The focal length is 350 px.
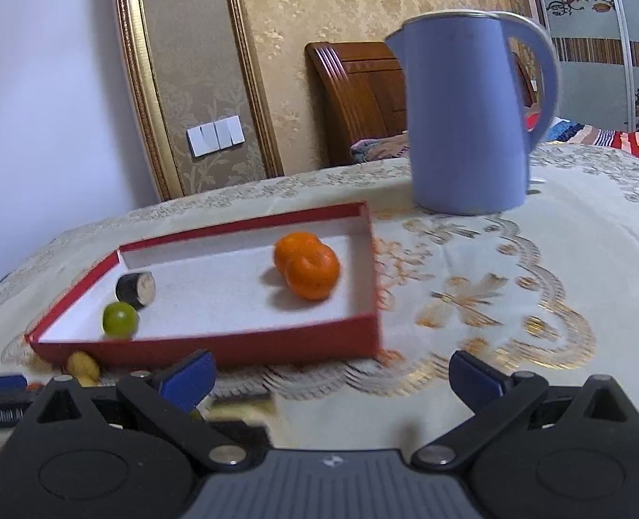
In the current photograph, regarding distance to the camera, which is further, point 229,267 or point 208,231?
point 208,231

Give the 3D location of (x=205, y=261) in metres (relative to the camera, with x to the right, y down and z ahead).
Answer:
(-0.127, 0.002, 0.383)

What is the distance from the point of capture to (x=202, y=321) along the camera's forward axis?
0.924ft

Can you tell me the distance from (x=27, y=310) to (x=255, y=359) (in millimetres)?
424

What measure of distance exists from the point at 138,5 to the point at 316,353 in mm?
1095

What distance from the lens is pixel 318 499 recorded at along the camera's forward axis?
0.046 m

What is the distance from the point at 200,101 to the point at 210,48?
18.1 cm

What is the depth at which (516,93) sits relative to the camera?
0.324 meters

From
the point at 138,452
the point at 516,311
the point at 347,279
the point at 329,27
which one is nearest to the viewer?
the point at 138,452

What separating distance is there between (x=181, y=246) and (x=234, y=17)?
3.049ft

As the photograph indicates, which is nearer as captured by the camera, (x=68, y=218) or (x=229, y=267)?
(x=229, y=267)

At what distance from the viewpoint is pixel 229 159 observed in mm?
1066

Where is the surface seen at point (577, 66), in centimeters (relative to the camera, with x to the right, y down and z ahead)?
(235.5, -180.6, 227.3)

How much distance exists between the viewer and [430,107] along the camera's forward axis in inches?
13.80

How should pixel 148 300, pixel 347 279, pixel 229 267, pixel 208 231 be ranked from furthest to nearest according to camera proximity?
pixel 208 231, pixel 229 267, pixel 148 300, pixel 347 279

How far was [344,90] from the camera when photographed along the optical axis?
45.87 inches

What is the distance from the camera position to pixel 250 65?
100.2 centimetres

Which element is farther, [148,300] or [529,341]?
[148,300]

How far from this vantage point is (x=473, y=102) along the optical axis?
1.055ft

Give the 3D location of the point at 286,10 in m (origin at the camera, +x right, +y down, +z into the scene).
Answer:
(-0.127, -0.906, 1.061)

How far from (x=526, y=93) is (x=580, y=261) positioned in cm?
237.3

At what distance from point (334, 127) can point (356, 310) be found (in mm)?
1109

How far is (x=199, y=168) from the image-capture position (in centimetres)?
101.5
